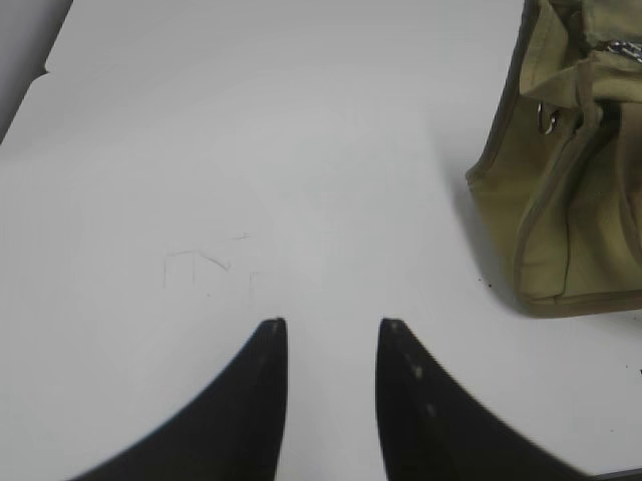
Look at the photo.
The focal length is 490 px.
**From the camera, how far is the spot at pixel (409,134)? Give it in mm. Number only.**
423

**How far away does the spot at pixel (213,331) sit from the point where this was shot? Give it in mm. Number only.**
296

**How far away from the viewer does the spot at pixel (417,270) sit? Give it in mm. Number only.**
331

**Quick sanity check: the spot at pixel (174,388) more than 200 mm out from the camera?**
Yes.

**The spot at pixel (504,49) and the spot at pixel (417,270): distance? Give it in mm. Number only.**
302

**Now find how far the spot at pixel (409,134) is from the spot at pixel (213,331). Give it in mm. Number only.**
236

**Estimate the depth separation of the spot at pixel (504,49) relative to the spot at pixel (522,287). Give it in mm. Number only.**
219

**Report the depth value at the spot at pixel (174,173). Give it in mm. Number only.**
385

